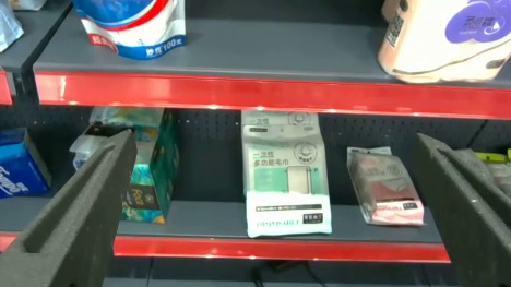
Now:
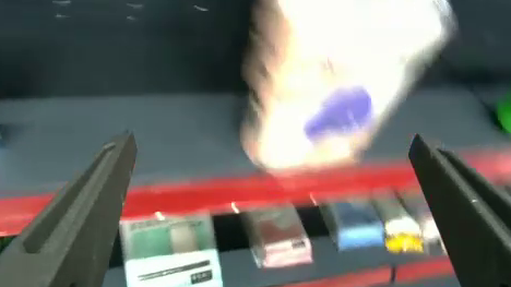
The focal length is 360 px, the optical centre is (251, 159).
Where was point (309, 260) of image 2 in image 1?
[420, 222]
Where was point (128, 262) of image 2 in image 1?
[249, 192]
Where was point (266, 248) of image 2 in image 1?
[376, 204]
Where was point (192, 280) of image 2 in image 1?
[304, 220]
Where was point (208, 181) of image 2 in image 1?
[349, 81]
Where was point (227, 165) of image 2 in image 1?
[366, 73]
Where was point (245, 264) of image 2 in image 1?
[353, 218]
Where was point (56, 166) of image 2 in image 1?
[226, 60]
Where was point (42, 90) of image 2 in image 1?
[212, 16]
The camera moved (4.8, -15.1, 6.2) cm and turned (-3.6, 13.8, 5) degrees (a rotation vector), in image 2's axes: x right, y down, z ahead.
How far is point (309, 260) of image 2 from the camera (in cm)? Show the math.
Match in image 1: (420, 222)
Lens distortion: small
With the camera's turn undone = (420, 222) rotated by (3.6, -13.8, -5) degrees = (326, 185)
Disparity in y = 185 − 260 = -75 px
Pixels from centre = 185 − 159 = 26 px
Depth = (focal length × move down − pixels from centre × move ahead) / disparity = (360 × (-15.1) − 26 × 6.2) / (-75) = (-5436 − 161.2) / (-75) = -5597.2 / (-75) = 74.6 cm
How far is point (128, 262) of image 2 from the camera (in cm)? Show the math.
Match in image 1: (249, 192)
Lens distortion: small
With the camera's turn undone = (249, 192) rotated by (3.6, -13.8, -5) degrees = (163, 174)
Disparity in y = 174 − 262 = -88 px
Pixels from centre = 174 − 159 = 15 px
Depth = (focal length × move down − pixels from centre × move ahead) / disparity = (360 × (-15.1) − 15 × 6.2) / (-88) = (-5436 − 93) / (-88) = -5529 / (-88) = 62.8 cm
